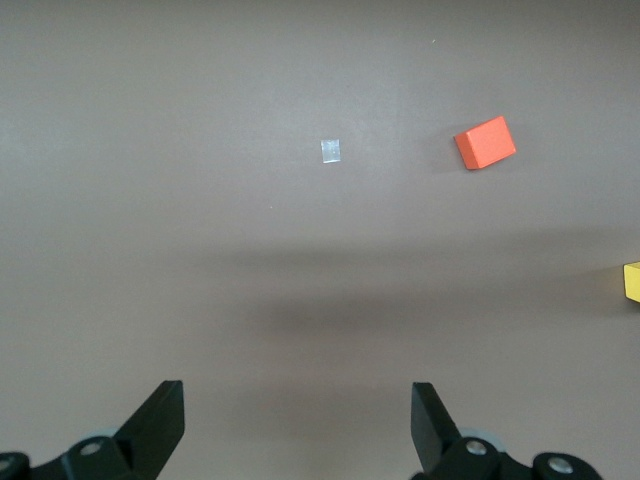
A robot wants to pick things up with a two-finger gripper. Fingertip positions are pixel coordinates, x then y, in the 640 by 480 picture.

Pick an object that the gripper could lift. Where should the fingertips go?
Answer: [[470, 112], [493, 175]]

